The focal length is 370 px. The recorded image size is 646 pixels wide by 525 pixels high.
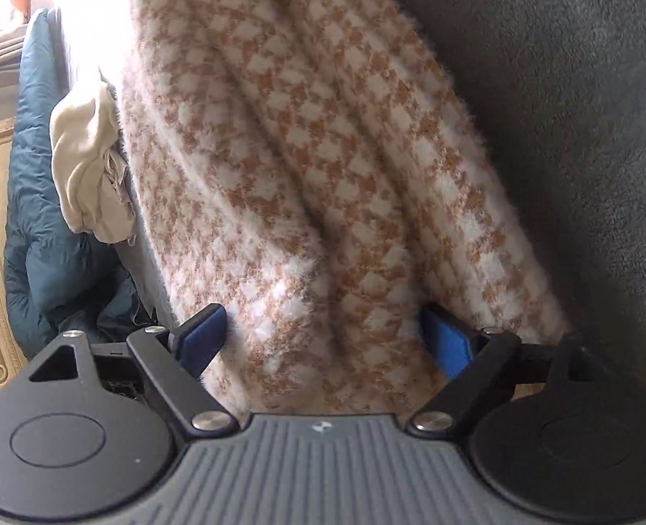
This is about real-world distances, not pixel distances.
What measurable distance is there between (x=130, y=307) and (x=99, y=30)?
698 mm

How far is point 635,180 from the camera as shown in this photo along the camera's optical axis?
3.70 inches

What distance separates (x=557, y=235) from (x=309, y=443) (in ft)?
0.397

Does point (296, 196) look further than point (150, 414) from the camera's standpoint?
Yes

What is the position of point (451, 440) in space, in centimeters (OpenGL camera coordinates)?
(2.2, -3.1, -5.8)

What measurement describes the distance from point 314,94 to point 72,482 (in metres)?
0.139

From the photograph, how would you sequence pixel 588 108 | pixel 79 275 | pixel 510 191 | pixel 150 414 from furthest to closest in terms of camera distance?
pixel 79 275 > pixel 510 191 > pixel 588 108 > pixel 150 414

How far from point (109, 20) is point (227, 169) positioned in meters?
0.564

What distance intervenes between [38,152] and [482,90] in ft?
4.228

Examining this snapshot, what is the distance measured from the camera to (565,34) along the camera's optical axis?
0.091m

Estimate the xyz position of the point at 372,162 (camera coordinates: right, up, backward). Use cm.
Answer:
(1.8, 3.7, -13.7)

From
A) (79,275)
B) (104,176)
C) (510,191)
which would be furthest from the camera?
(79,275)

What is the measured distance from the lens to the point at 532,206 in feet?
0.423

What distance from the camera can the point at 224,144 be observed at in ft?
0.440

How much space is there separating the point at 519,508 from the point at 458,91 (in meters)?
0.140

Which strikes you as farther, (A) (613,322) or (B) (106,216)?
(B) (106,216)

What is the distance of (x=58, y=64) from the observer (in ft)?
3.301

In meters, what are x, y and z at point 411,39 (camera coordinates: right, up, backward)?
(0.034, 0.084, -0.123)

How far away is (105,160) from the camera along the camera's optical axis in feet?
1.974

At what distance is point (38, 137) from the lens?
3.054ft

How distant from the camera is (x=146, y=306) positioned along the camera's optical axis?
0.866 meters

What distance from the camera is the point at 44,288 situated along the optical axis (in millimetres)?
867

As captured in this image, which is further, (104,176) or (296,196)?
(104,176)
